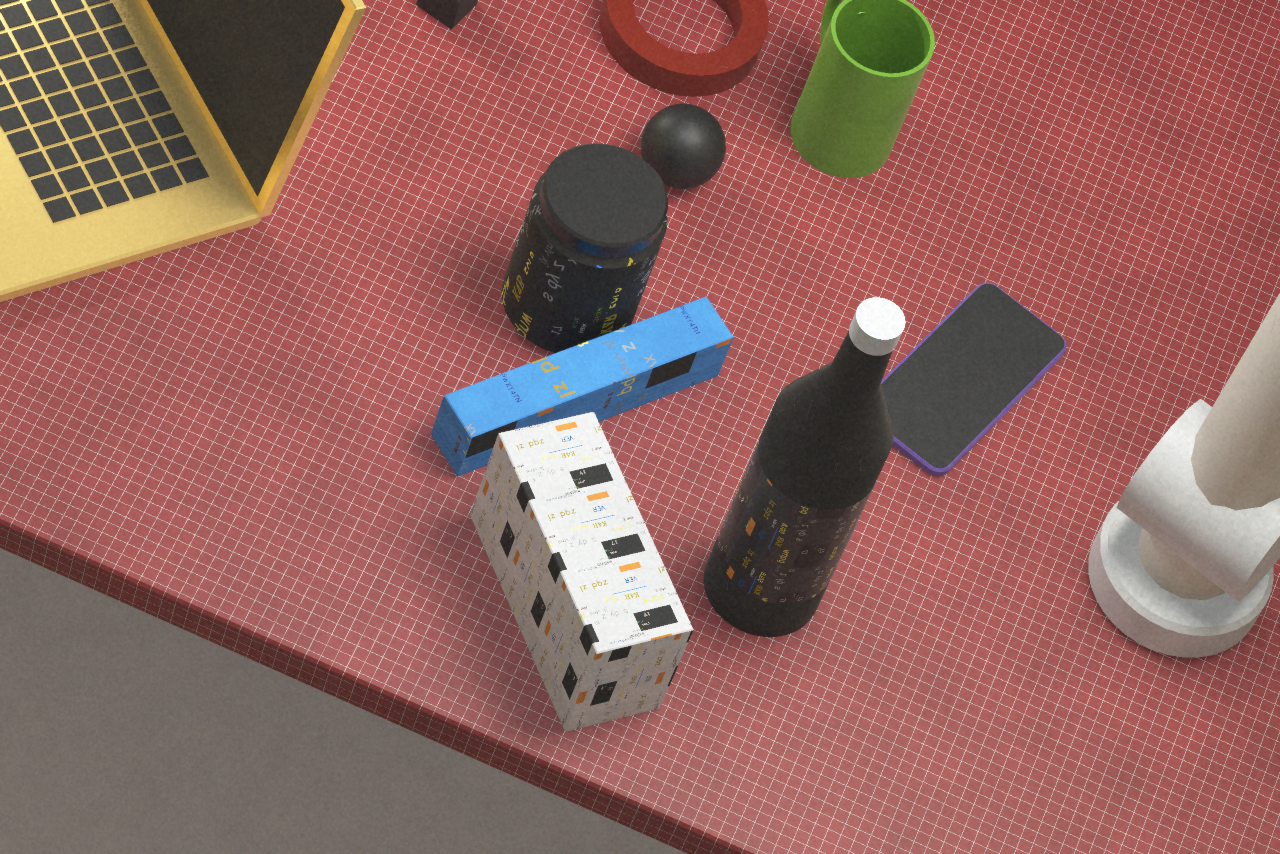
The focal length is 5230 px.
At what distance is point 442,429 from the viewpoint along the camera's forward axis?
330.9 centimetres

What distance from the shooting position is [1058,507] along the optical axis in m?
3.403

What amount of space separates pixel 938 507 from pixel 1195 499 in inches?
7.56

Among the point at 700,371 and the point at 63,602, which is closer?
the point at 700,371

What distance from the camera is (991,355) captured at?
135.80 inches

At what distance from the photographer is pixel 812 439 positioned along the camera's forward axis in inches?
123.49

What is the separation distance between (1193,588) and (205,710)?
39.81 inches

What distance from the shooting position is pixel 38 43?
3416 mm

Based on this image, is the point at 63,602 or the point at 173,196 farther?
the point at 63,602

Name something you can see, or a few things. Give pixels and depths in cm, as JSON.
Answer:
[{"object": "box", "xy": [585, 381], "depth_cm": 331.9}, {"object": "phone", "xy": [967, 377], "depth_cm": 343.5}]

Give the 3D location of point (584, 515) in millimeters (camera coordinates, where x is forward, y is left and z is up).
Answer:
(3202, 34, -54)

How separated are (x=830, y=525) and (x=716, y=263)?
316mm

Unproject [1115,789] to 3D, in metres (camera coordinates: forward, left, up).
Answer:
(3.291, -0.299, -0.228)

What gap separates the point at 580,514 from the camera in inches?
126.06

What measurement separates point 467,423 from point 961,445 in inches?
13.40

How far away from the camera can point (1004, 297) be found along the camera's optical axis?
347.8 centimetres

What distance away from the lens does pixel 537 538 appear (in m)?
3.200

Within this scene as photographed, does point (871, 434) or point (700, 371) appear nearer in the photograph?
point (871, 434)
